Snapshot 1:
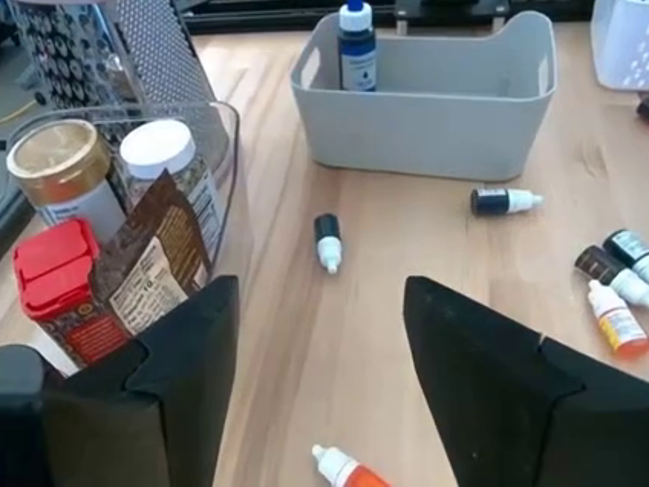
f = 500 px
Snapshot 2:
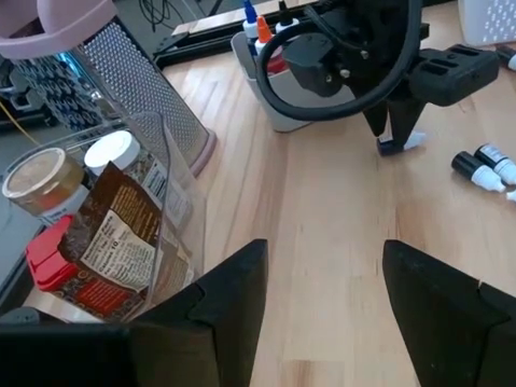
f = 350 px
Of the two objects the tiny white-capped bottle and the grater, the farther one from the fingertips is the grater.
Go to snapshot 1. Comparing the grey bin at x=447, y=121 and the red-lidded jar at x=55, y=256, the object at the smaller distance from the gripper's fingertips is the red-lidded jar.
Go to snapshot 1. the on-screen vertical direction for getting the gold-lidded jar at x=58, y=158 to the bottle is down
